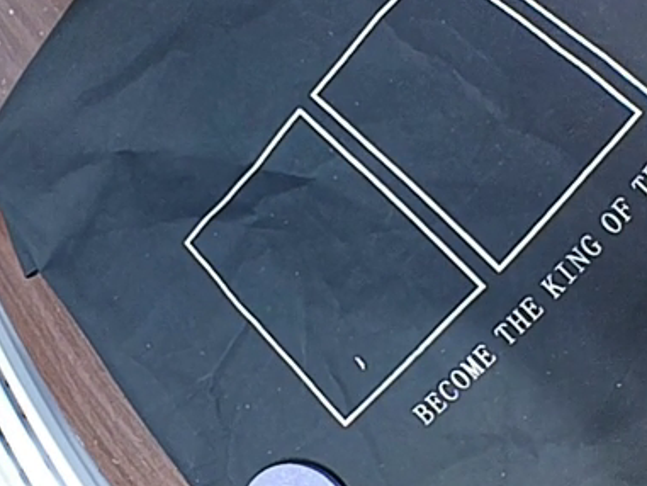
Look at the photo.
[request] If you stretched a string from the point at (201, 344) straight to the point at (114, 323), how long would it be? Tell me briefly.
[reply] About 1.9 in, straight-line.
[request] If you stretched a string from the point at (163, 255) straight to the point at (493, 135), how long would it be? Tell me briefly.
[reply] About 5.5 in, straight-line.
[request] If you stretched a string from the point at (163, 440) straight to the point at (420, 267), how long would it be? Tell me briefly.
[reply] About 5.2 in, straight-line.
